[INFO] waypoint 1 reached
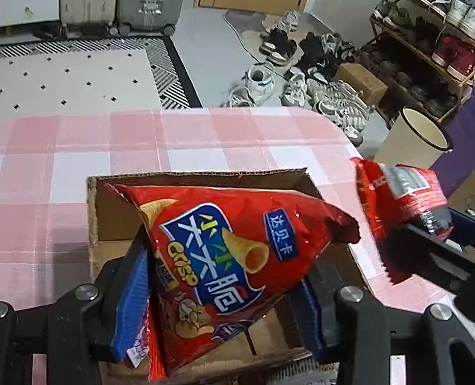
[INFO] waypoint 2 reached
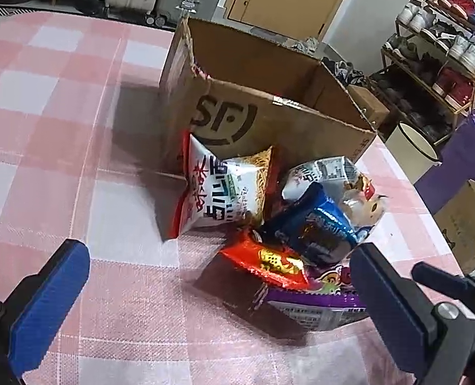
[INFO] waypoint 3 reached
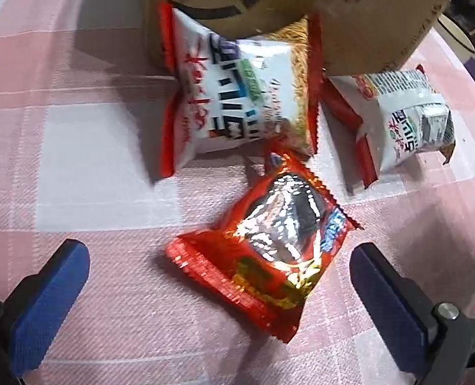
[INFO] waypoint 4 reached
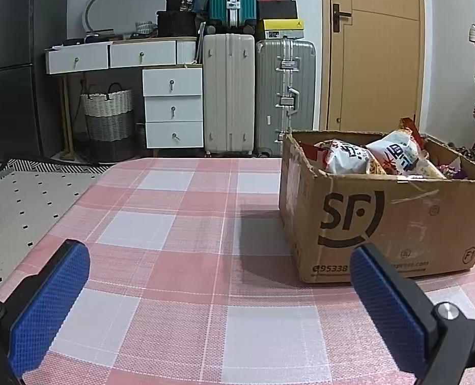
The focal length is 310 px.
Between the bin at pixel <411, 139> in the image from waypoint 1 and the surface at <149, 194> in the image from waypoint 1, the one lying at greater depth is the bin at pixel <411, 139> in the image from waypoint 1.
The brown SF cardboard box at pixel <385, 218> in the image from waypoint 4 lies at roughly 28 cm from the camera.
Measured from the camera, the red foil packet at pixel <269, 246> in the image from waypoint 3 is 15 cm away.
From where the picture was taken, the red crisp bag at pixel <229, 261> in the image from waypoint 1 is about 10 cm away.
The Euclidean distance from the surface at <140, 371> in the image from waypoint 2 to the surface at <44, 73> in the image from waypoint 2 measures 41 cm.
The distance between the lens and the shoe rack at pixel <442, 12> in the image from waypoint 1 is 121 cm.
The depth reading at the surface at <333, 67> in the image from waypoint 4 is 249 cm.
